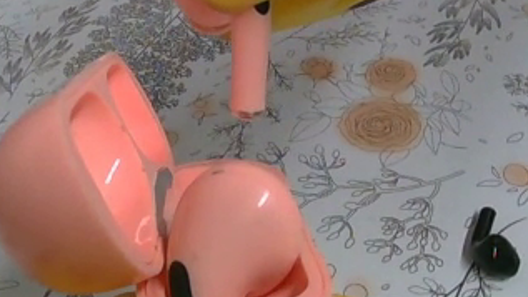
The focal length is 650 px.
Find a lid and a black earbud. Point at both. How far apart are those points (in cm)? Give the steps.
Lid: pixel (79, 176), depth ≈ 5.9 cm
Black earbud: pixel (490, 251), depth ≈ 24.1 cm
Difference across the image ≈ 12.4 cm
Depth difference = 24.1 - 5.9 = 18.2 cm
Distance = √(difference across the image² + depth difference²) = √(12.4² + 18.2²) = 22.0 cm
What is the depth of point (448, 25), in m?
0.373
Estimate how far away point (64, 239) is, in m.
0.061
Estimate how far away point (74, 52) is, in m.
0.398
